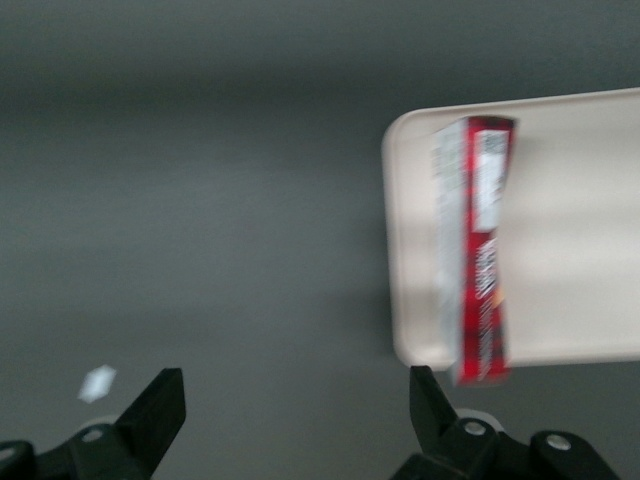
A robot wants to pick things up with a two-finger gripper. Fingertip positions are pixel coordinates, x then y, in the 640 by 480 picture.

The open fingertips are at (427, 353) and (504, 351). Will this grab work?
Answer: No

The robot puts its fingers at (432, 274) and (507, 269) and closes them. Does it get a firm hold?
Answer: Yes

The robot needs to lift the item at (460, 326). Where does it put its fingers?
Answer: [[429, 226], [507, 241]]

